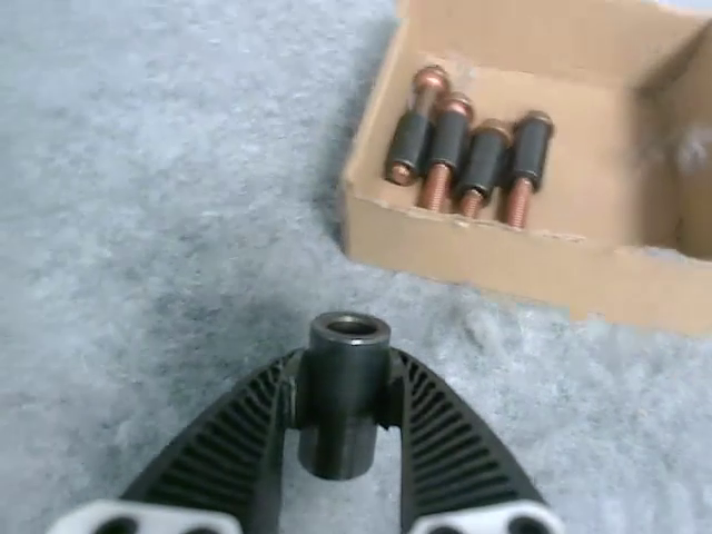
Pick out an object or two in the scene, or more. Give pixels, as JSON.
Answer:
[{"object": "dark sleeve", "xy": [350, 335]}]

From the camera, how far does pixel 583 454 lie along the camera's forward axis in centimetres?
19.0

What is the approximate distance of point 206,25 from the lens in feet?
1.063

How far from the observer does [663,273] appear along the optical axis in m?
0.170

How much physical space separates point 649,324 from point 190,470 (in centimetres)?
18.8

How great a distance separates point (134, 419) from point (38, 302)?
0.234 feet

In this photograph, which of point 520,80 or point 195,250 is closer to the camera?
point 195,250

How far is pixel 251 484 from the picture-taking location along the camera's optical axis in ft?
0.274

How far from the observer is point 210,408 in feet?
0.328

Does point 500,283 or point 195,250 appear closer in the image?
point 500,283

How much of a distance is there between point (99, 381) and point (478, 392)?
150mm

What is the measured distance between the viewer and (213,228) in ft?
0.783

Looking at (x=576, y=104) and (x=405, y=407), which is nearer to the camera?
(x=405, y=407)

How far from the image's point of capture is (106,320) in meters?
0.211

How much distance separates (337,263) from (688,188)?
0.180 meters

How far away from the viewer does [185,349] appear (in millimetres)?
206

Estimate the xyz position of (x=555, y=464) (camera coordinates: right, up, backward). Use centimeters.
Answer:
(6.9, -7.3, -18.8)

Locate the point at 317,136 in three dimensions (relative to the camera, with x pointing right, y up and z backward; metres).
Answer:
(-0.029, 0.072, -0.276)
